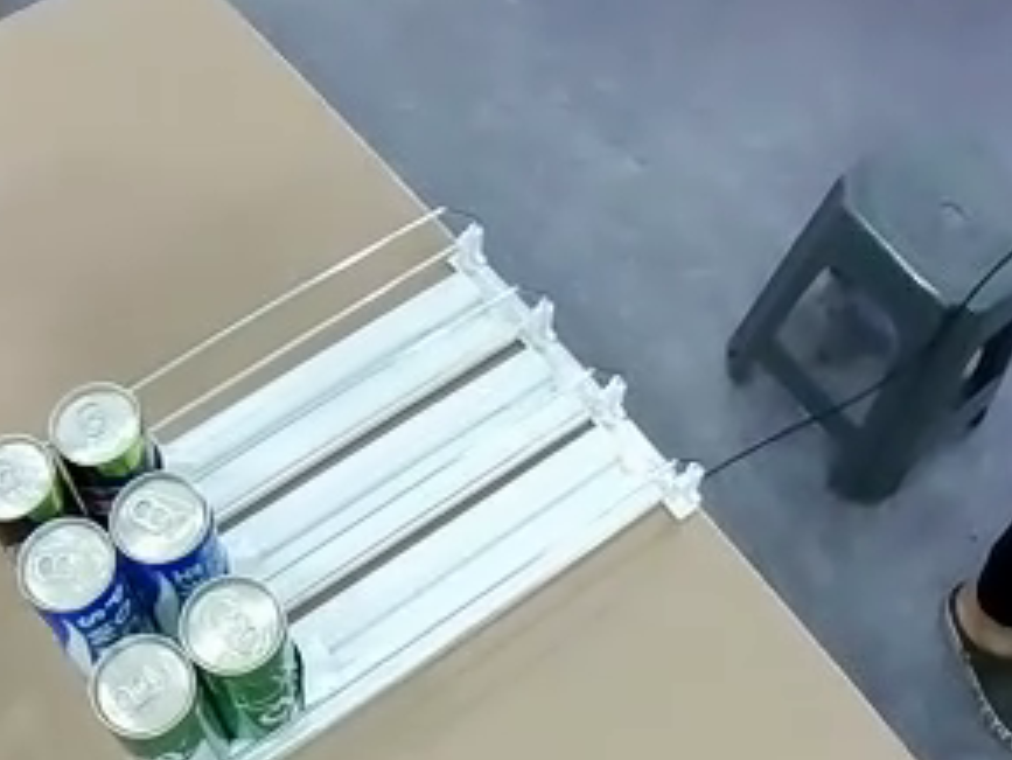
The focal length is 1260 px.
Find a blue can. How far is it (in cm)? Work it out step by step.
Location: (75, 579)
Edges: (42, 614), (117, 564)
Size in pixels = √((117 − 42)² + (614 − 564)²) = 90 px
Real size ≈ 4.6 cm
Distance = focal length × real size ÷ size in pixels = 1260 × 4.6 ÷ 90 = 64.4 cm
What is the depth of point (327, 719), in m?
0.721
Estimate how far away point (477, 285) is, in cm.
85.4
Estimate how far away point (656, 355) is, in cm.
188.9
